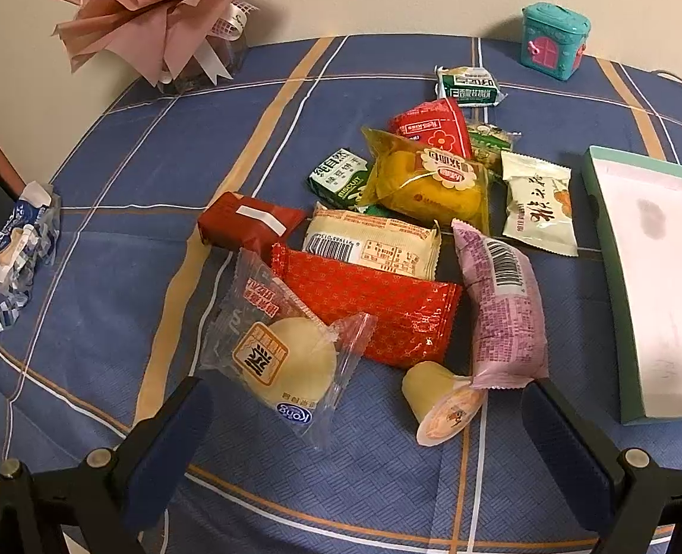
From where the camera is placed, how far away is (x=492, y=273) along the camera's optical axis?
7.64 inches

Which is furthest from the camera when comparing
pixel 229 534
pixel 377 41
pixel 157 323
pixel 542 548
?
pixel 377 41

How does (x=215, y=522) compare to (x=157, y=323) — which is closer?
(x=215, y=522)

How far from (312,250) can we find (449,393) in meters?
0.124

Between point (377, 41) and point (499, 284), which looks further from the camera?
point (377, 41)

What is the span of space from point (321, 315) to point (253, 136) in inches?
9.66

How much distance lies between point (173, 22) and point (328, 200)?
330 millimetres

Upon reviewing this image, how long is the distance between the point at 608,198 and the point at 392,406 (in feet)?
0.829

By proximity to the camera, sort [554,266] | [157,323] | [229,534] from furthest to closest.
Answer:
[157,323], [554,266], [229,534]

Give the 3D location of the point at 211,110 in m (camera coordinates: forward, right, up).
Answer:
(0.422, -0.172, 0.216)

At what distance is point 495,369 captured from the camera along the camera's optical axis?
17.0 cm

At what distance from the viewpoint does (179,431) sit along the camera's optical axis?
0.268ft

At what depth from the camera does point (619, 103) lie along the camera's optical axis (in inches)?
12.25

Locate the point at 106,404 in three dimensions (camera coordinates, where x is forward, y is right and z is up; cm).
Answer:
(23.7, -19.1, -10.1)

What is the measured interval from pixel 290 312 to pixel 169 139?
0.347 metres

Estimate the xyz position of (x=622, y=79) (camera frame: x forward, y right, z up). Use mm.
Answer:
(343, 393, 284)

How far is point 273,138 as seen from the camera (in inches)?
14.14

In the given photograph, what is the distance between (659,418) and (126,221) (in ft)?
1.592

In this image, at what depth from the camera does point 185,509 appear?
18.8cm

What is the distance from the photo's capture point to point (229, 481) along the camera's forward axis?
197 mm

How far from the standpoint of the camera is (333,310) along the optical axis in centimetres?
21.8

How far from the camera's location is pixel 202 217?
28.4 cm
